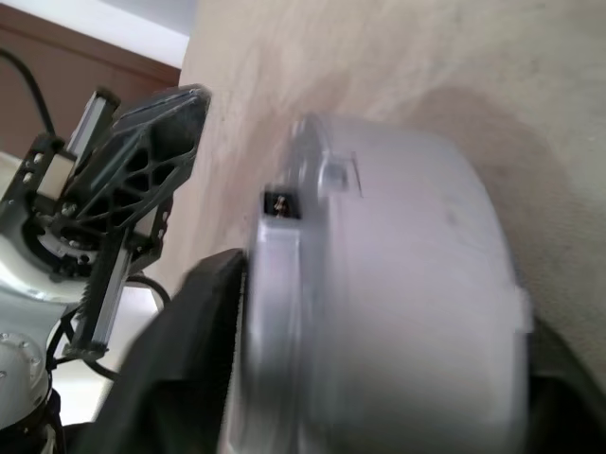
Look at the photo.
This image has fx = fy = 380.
Prompt: Length of the straight line joining point [342, 204] and point [273, 381]? In metres, please.
Response: 0.03

Prompt: Would point [255, 259] be farther from the viewpoint than point [94, 177]? Return a boolean.
Response: false

Prompt: Under 0.1m from the camera, point [332, 156]? Return a boolean.
Response: true

Prompt: Which of point [543, 245] and point [345, 388] is the camera farther from?
Response: point [543, 245]

Prompt: Straight-line distance, point [543, 245] to the casing at [398, 274]? In metres, please.
Response: 0.04

Prompt: So how far away from us is the casing at [398, 274] in this picture? In metres, please.
Response: 0.06

Prompt: Estimate the camera's range to point [273, 381]. In metres, please.
Response: 0.07

